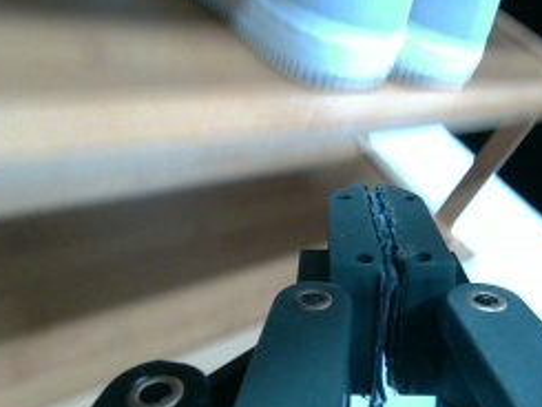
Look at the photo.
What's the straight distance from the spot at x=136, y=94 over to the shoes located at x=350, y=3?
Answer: I get 8.2 centimeters.
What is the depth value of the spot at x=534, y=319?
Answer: Approximately 6.3 centimeters.
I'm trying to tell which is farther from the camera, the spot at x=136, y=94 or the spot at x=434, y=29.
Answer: The spot at x=434, y=29.
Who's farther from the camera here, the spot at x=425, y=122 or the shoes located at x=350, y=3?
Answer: The spot at x=425, y=122.
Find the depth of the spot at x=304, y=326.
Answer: I'd estimate 6.7 centimeters.
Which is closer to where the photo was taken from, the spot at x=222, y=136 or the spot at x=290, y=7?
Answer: The nearer one is the spot at x=222, y=136.
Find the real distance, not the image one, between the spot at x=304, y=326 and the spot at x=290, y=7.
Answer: I'd say 14.3 centimeters.
